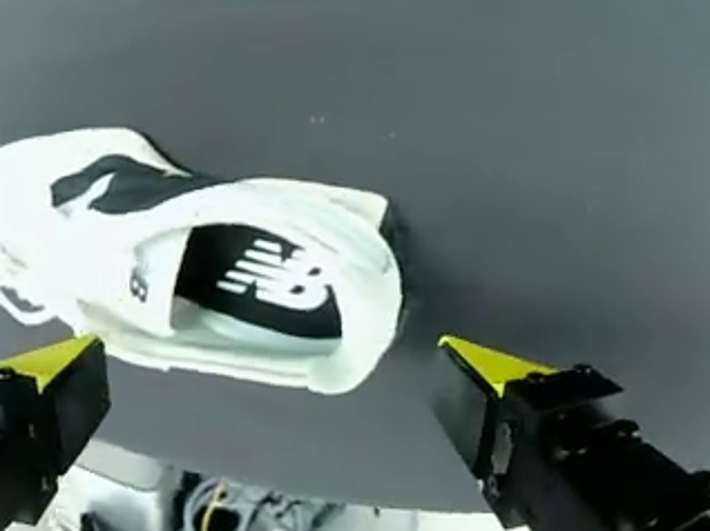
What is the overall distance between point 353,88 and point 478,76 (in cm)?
7.2

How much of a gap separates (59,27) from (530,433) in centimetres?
34.3

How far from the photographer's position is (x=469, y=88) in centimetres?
24.5

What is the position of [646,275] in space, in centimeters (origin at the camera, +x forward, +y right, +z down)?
(26.3, 18.8, 1.5)

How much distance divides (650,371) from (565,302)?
9.5 centimetres

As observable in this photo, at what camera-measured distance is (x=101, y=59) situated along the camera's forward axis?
0.250 m

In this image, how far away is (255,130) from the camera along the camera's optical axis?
0.256 metres

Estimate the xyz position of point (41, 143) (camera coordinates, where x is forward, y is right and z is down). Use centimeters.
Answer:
(22.7, -18.3, -6.6)

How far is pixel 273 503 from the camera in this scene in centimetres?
102.4

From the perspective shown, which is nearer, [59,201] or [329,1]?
[59,201]

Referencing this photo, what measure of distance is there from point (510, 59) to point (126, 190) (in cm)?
21.5

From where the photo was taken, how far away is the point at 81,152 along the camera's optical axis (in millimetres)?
229

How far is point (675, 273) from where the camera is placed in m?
0.262

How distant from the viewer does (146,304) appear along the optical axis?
19.1 cm

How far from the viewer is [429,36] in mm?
240

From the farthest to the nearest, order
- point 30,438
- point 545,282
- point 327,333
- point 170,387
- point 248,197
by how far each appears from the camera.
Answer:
point 170,387 → point 545,282 → point 327,333 → point 248,197 → point 30,438

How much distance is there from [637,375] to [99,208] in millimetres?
338

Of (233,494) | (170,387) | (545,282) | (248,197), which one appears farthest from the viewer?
(233,494)

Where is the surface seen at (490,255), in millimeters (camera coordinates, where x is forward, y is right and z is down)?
(265, 78, -4)

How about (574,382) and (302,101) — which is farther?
(302,101)

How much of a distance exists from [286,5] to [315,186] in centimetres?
10.7

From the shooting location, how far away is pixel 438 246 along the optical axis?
265mm

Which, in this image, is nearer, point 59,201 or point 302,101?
point 59,201
